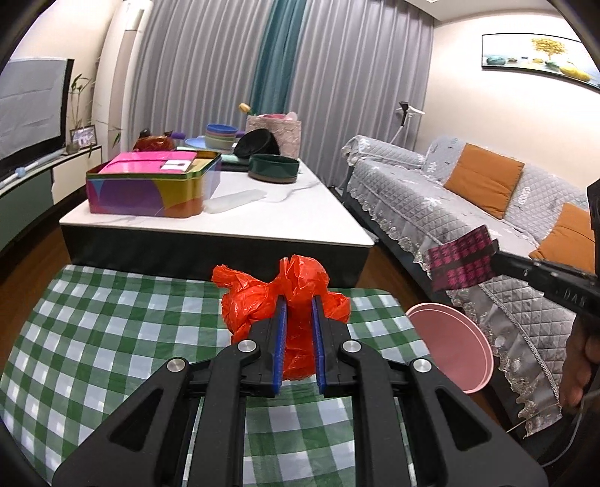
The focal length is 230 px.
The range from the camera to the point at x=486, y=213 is 38.4 inches.
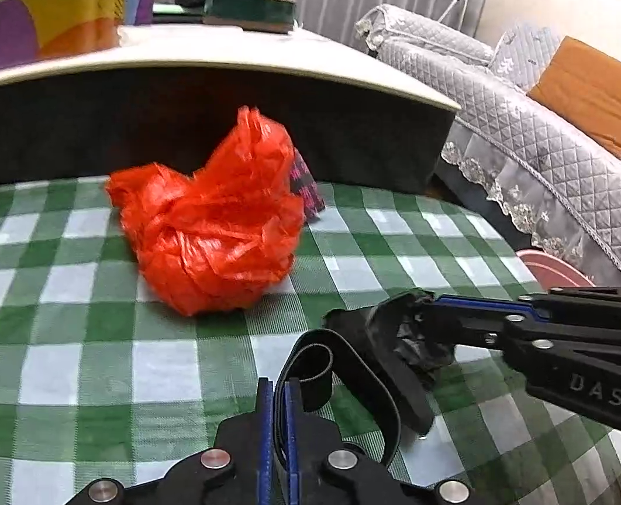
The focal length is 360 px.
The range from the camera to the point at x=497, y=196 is 32.3 inches.
